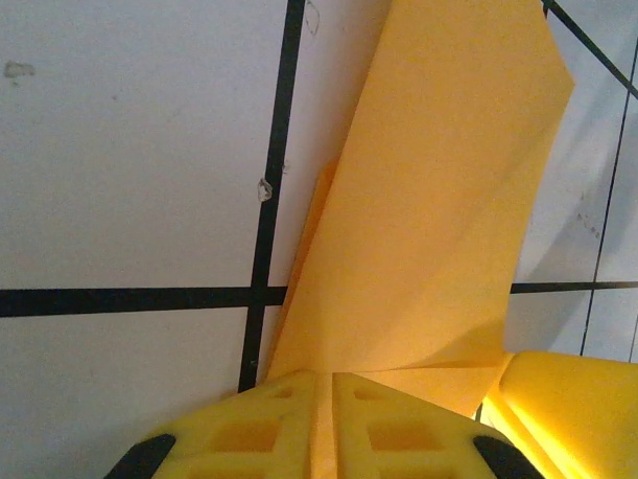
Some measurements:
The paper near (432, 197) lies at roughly 10.9 cm from the camera.
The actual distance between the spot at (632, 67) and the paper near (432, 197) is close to 17.0 cm.
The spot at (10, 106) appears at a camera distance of 5.4 cm.
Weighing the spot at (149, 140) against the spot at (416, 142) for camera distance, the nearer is the spot at (149, 140).
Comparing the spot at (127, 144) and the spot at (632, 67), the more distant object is the spot at (632, 67).
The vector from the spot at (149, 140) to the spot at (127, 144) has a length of 0.3 cm.
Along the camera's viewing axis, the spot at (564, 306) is 18.9 cm out.
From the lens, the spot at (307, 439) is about 6.4 cm away.
